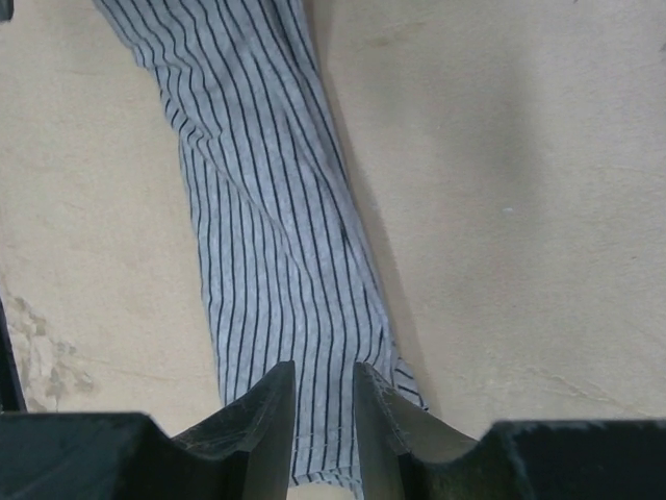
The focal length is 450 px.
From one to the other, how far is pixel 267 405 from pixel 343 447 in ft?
0.399

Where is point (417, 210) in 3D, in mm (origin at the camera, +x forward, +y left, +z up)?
(203, -38, 17)

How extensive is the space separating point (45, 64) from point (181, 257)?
134 millimetres

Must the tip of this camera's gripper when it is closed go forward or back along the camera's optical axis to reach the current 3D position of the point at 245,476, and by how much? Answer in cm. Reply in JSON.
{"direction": "back", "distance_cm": 8.3}

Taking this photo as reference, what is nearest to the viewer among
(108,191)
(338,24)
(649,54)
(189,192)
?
(649,54)

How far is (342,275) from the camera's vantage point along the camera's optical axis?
0.644ft

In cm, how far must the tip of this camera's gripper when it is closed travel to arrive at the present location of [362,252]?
6.5

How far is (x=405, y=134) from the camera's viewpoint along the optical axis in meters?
0.201

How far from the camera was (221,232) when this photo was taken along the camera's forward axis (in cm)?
21.4

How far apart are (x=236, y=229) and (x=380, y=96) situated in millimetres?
89

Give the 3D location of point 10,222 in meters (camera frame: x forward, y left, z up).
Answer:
(0.266, 0.193, 0.017)

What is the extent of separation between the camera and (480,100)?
0.628 feet

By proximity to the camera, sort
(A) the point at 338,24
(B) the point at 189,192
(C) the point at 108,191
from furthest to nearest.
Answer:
(C) the point at 108,191 > (B) the point at 189,192 > (A) the point at 338,24

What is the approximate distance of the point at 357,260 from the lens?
0.198 meters

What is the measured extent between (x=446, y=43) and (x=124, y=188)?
0.178m

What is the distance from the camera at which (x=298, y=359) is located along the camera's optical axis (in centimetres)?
21.0

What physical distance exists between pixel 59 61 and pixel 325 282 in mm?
194

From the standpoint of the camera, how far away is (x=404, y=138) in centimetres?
20.1

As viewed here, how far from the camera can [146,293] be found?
0.807ft

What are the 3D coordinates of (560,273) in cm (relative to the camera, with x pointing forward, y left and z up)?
(19.0, -9.6, -1.0)

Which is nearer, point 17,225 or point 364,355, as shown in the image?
point 364,355

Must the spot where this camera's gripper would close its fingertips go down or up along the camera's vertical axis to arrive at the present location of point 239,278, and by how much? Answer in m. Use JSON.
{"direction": "up", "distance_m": 0.024}

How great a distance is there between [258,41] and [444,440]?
168mm

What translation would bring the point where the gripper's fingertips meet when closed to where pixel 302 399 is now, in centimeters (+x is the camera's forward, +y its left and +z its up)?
(6.4, 1.1, -3.2)

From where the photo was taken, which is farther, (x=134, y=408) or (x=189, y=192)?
(x=134, y=408)

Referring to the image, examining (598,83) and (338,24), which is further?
(338,24)

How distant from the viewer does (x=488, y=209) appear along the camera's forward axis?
0.195 m
